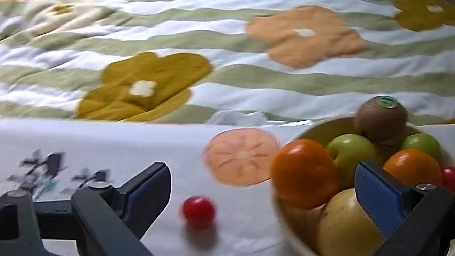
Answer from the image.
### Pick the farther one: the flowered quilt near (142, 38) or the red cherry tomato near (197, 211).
the flowered quilt

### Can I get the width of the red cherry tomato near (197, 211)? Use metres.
around 0.031 m

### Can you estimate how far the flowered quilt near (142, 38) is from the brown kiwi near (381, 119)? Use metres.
around 0.732 m

